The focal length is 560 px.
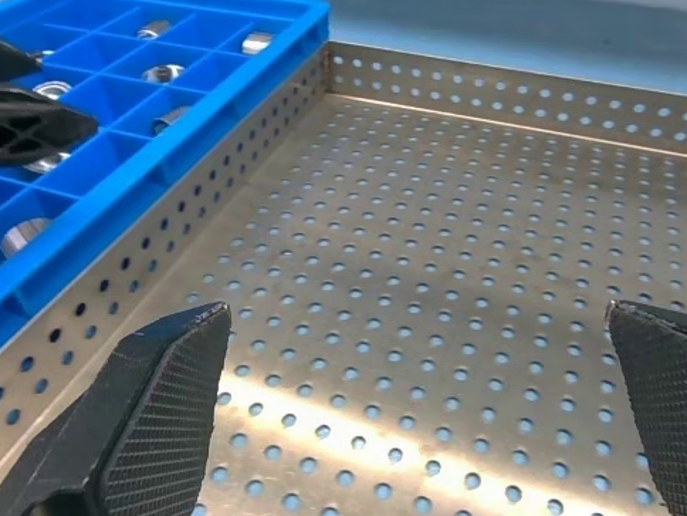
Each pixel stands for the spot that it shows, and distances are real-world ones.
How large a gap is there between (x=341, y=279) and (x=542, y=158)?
187mm

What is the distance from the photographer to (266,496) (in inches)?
9.04

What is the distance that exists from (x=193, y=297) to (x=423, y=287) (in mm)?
126

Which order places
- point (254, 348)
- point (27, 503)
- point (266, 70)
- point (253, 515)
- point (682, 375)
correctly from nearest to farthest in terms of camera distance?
1. point (27, 503)
2. point (682, 375)
3. point (253, 515)
4. point (254, 348)
5. point (266, 70)

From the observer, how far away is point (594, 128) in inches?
16.38

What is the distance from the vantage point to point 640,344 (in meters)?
0.093

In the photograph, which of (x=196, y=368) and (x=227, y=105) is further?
(x=227, y=105)

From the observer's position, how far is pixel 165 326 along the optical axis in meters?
0.086

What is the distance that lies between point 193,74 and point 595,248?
0.291 meters

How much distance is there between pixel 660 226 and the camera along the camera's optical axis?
1.134 feet

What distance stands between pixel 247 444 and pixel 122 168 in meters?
0.145

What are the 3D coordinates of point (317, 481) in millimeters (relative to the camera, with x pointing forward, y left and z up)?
(234, 11, -92)

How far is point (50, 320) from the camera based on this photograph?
0.244 metres

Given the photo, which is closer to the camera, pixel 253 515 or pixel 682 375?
pixel 682 375

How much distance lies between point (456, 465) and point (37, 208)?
248mm

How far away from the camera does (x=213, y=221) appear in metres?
0.349

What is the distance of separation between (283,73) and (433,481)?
0.285 m

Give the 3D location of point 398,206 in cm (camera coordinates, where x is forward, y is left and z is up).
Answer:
(36.6, -3.5, 3.4)

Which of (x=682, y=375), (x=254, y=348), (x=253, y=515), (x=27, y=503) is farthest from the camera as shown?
(x=254, y=348)

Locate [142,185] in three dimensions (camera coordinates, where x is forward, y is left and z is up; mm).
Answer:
(284, 101, 37)

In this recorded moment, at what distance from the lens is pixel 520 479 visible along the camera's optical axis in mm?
233

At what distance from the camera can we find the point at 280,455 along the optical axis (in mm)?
243
